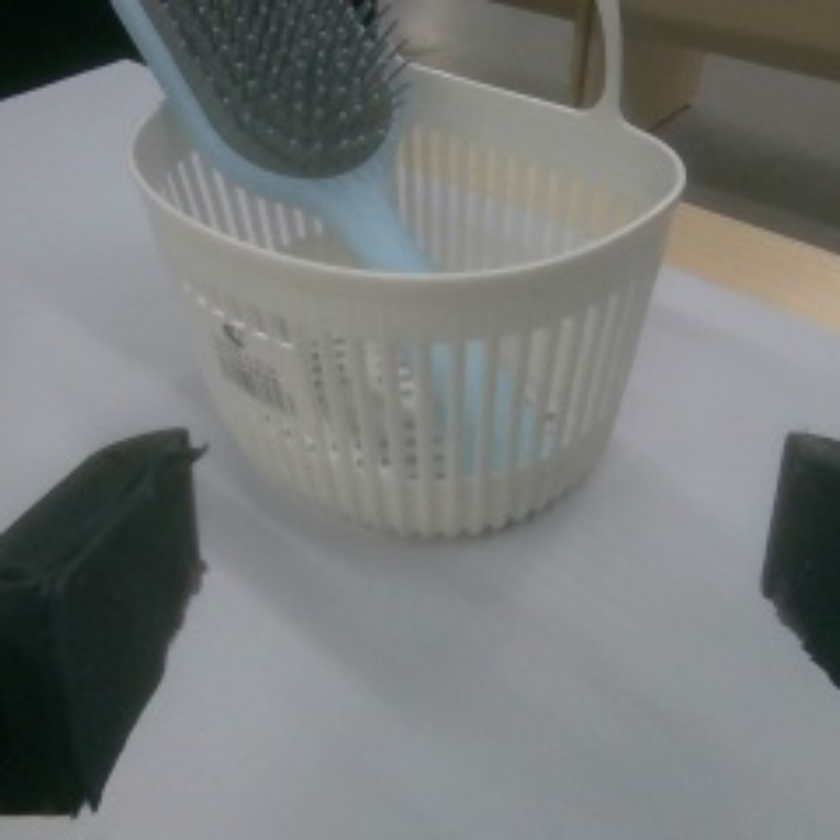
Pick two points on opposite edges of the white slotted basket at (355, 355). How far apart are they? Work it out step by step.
Real size: about 13.0 cm
Edges: (200, 350), (662, 236)
Apparent size = sqrt((662 - 200)^2 + (350 - 236)^2) = 476 px
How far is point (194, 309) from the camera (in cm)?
21.3
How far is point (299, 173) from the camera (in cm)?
23.3
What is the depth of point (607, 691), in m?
0.20
